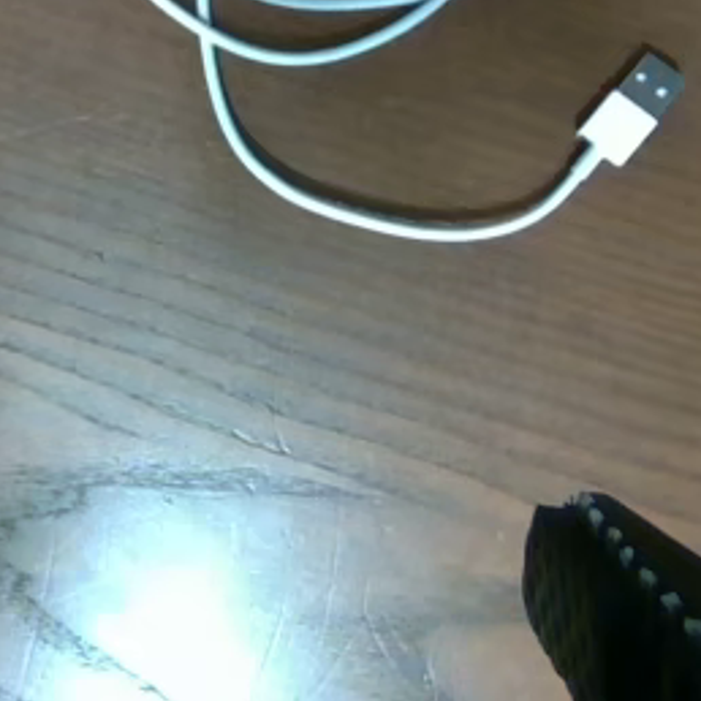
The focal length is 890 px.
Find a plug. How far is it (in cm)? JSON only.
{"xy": [620, 123], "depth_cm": 21.4}
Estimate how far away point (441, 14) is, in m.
0.215
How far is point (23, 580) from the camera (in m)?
0.227
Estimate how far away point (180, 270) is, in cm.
22.0
